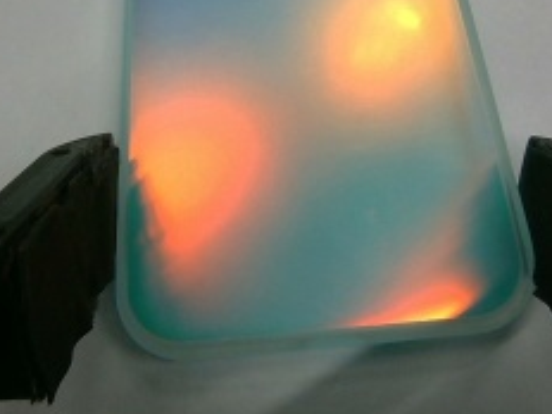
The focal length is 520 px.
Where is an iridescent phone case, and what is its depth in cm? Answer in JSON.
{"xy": [322, 227], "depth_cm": 8.6}
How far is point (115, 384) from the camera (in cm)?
8.9
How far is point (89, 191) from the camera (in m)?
0.077
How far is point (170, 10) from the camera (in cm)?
10.3
